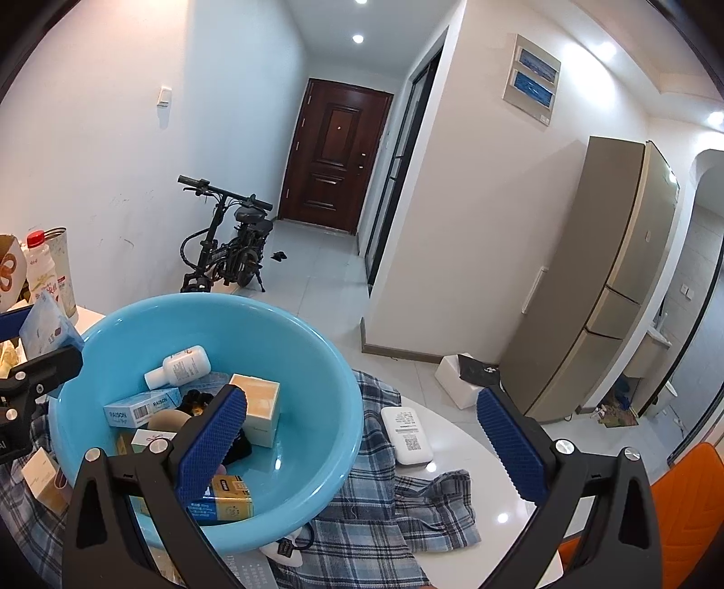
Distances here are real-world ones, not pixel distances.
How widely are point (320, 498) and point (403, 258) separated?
4.397ft

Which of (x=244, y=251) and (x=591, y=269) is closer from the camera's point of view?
(x=591, y=269)

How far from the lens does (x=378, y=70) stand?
2718 mm

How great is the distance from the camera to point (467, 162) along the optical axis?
3.832 ft

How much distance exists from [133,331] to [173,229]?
1.370 metres

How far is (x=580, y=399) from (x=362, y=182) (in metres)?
3.552

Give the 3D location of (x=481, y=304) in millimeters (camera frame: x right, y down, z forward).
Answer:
(707, -7, 1547)

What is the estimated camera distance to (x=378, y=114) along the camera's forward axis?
3.118m

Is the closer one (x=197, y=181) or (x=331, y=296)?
(x=197, y=181)

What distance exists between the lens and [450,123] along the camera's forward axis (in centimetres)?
107.3

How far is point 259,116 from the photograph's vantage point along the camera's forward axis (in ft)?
6.249

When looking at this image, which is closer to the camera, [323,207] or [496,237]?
[496,237]

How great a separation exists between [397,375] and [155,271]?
150.2cm

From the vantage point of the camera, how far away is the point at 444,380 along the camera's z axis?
1.548 metres

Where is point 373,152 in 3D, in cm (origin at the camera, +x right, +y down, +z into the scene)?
(16.0, -208.6, 338.9)

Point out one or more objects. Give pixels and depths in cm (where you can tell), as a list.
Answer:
- white bottle (183, 365): 27.7 cm
- basin (317, 345): 29.8 cm
- plaid cloth (398, 503): 25.2 cm
- orange chair (679, 512)

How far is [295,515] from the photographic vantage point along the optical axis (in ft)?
0.422

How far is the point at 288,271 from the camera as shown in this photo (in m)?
2.445
